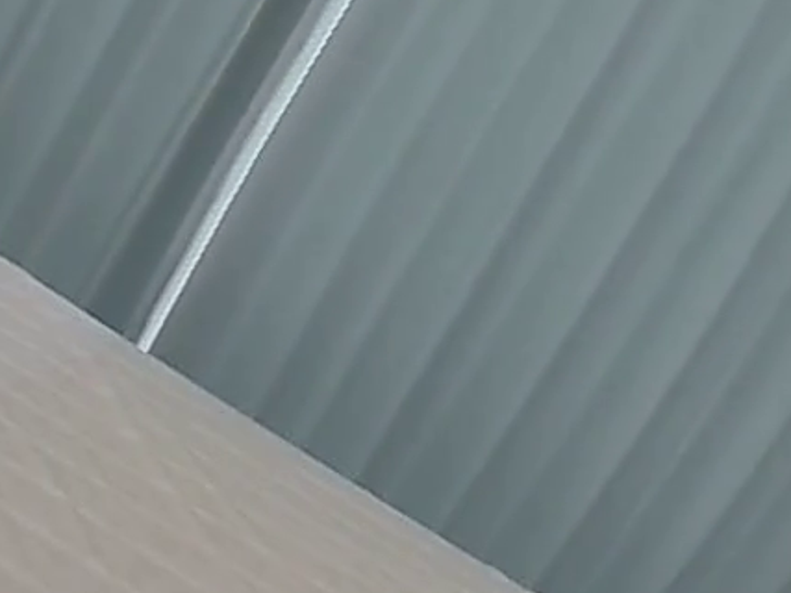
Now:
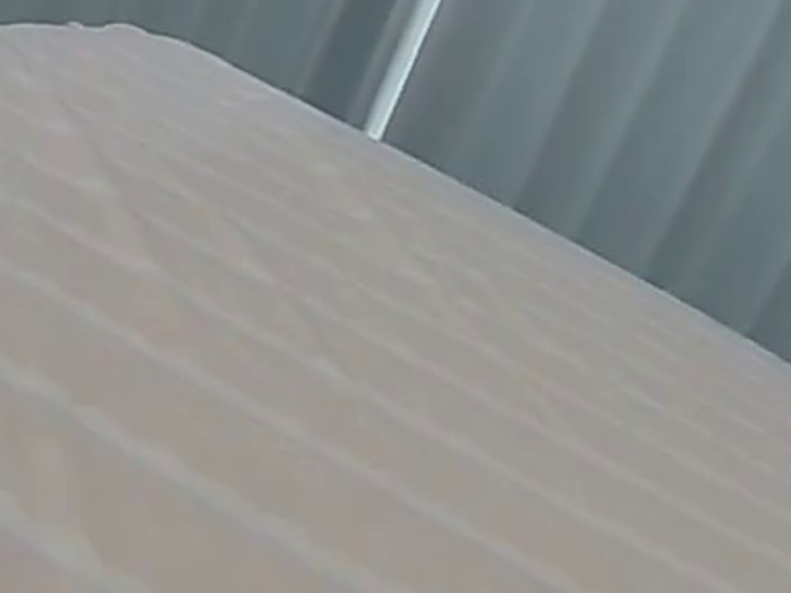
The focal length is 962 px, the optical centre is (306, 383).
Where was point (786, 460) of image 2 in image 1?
out of view
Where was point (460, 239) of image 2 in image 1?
[205, 450]
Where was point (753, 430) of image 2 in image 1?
out of view
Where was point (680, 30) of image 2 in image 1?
[408, 268]
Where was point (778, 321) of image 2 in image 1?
[477, 506]
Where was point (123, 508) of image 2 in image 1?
out of view
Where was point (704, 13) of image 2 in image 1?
[429, 256]
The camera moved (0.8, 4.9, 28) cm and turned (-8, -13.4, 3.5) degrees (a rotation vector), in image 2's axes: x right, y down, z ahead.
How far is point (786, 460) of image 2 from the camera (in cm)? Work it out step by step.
Same point in image 1: out of view, so can't triangulate
Estimated depth ~ 71.1 cm
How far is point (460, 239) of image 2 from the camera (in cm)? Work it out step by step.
Same point in image 1: (205, 450)
Lens distortion: small
Without the rotation = (205, 450) rotated by (8, 13.4, -3.5) degrees = (431, 314)
Shift in y = 314 - 239 = 75 px
Pixels from centre = 314 - 383 = -69 px
Depth = (focal length * move down - pixels from centre * move ahead) / shift = (962 * 4.9 - (-69) * 28) / 75 = (4713.8 - (-1932)) / 75 = 6645.8 / 75 = 88.6 cm
